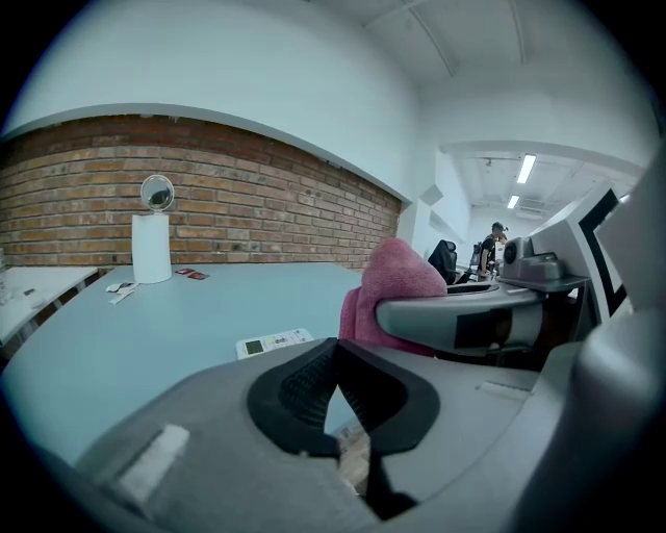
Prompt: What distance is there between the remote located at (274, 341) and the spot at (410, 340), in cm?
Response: 23.0 cm

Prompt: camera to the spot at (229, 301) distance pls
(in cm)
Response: 36.3 cm

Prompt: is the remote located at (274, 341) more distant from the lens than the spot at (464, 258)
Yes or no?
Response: No

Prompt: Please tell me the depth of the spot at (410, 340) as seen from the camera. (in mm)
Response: 86 mm

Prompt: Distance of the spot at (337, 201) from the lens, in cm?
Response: 105.0 cm

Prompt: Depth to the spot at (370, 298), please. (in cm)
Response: 11.5 cm

